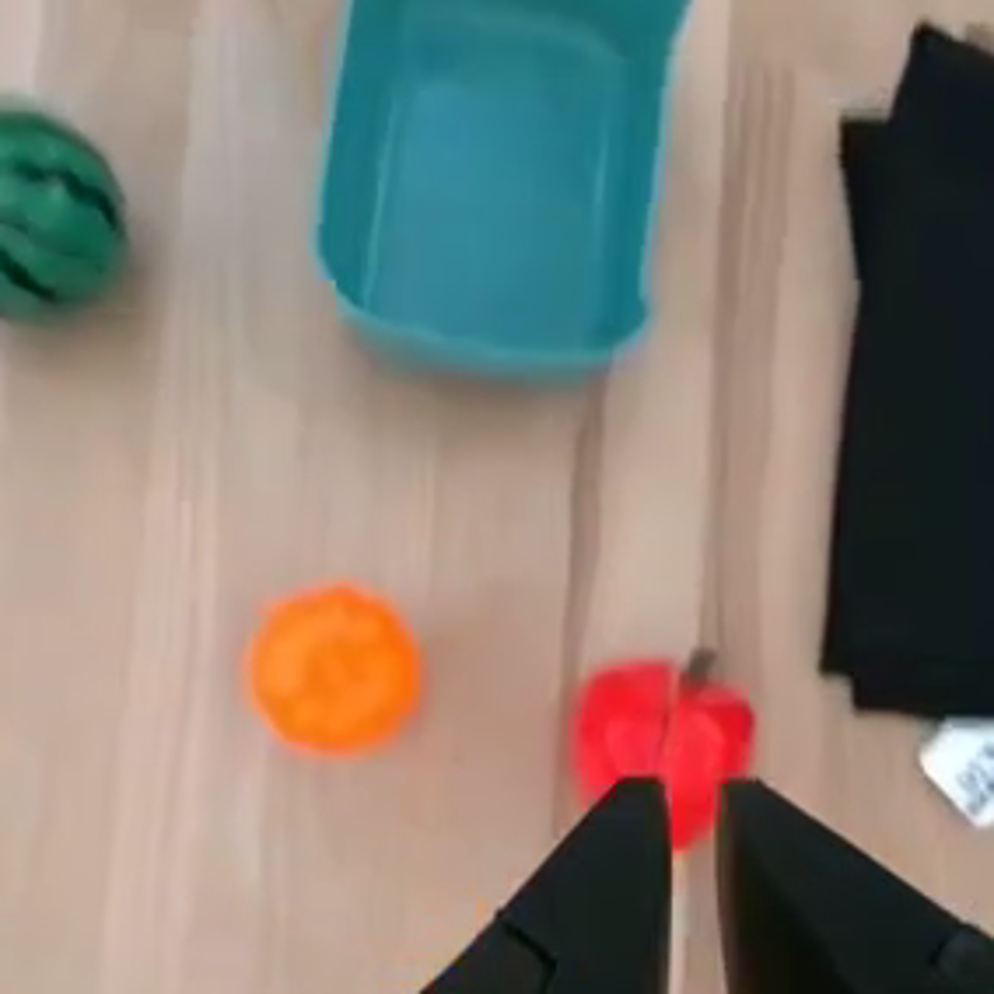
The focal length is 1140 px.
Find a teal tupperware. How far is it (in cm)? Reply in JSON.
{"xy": [498, 99], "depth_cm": 39.7}
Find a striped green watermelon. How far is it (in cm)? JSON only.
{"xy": [8, 190], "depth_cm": 31.0}
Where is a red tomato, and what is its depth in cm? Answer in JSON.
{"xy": [663, 722], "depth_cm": 34.3}
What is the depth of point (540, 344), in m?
0.392
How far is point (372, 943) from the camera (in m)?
0.366
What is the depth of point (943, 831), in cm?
40.5
